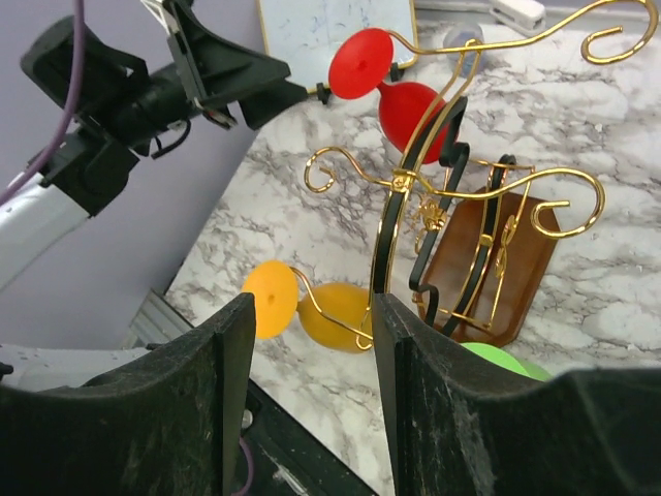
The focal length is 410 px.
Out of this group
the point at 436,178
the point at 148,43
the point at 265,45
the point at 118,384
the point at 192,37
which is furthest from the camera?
the point at 265,45

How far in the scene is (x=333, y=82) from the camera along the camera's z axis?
1.352 ft

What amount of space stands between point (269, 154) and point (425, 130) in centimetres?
55.0

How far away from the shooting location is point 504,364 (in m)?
0.261

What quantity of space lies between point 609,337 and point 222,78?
0.492 m

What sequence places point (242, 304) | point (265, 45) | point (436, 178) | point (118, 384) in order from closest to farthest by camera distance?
point (118, 384), point (242, 304), point (436, 178), point (265, 45)

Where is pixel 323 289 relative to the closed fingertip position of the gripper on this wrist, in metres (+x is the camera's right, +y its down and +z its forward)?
(-0.003, 0.026, 0.303)

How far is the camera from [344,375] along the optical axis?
59.1cm

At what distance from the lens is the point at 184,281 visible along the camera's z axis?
0.823 metres

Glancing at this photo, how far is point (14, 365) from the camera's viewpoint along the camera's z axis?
15.92 inches

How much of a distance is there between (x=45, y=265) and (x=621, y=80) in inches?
36.33

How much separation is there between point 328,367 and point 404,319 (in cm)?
51.8

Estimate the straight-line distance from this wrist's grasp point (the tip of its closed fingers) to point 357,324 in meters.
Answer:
0.307

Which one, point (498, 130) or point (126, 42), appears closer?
point (498, 130)

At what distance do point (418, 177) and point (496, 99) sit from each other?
1.312ft

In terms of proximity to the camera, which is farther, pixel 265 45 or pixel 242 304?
pixel 265 45

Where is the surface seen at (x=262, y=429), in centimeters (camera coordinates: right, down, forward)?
(-10.8, 27.8, 62.8)

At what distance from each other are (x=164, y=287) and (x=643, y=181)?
0.853m

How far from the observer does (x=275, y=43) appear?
0.782m

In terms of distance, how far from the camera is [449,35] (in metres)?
0.630

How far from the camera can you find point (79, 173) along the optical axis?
1.290ft

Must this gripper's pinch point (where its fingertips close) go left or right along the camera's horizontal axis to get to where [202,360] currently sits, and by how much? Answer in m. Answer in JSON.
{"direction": "left", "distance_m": 0.021}

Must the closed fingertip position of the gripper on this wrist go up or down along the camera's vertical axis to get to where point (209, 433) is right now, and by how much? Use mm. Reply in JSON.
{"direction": "down", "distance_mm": 22}

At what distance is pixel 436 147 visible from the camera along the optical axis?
1.144 ft

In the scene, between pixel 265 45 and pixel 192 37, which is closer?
pixel 192 37

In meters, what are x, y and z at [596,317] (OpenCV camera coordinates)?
(0.304, 0.078, 0.463)

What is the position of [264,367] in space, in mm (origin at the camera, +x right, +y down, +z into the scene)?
(-110, 192, 663)
